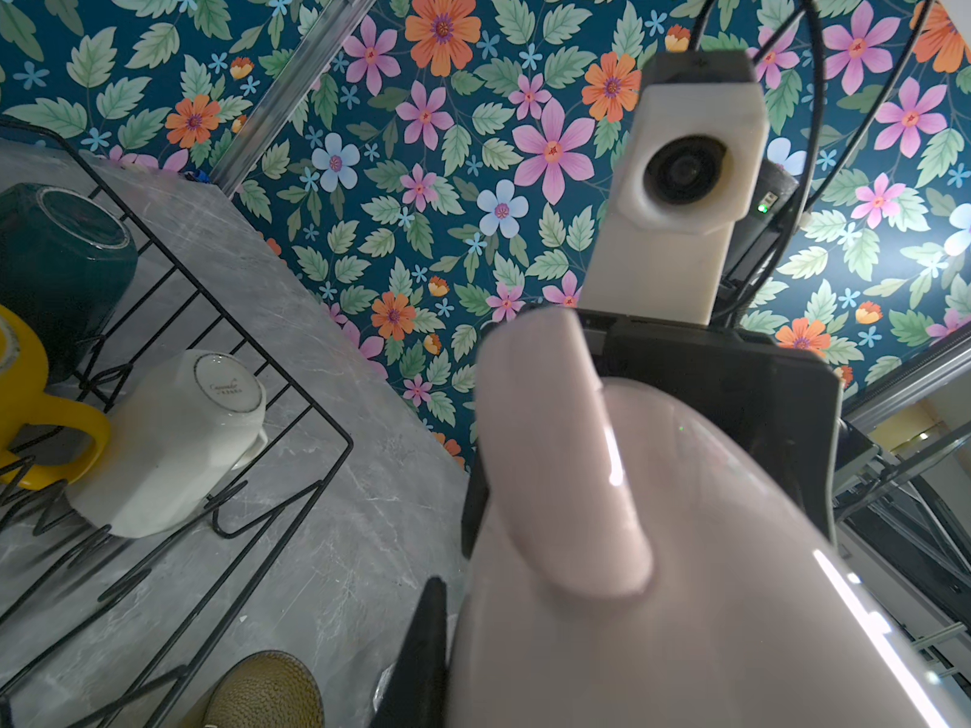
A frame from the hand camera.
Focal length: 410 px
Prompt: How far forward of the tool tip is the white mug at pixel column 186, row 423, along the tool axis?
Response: 5.5 in

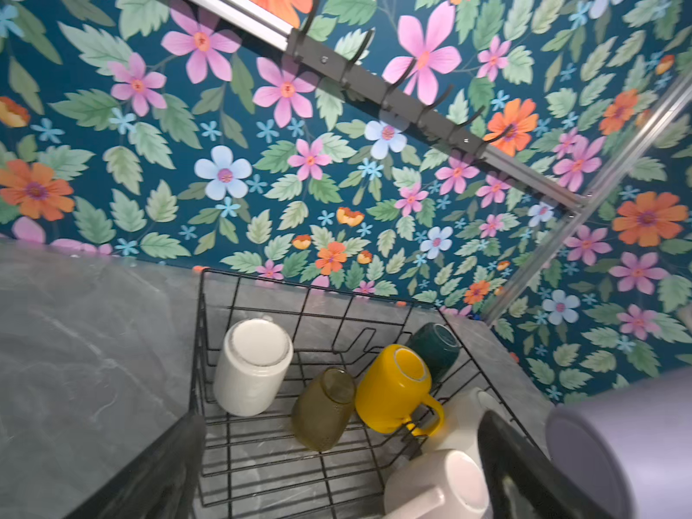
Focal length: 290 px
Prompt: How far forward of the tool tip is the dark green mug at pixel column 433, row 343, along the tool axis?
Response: 11.6 in

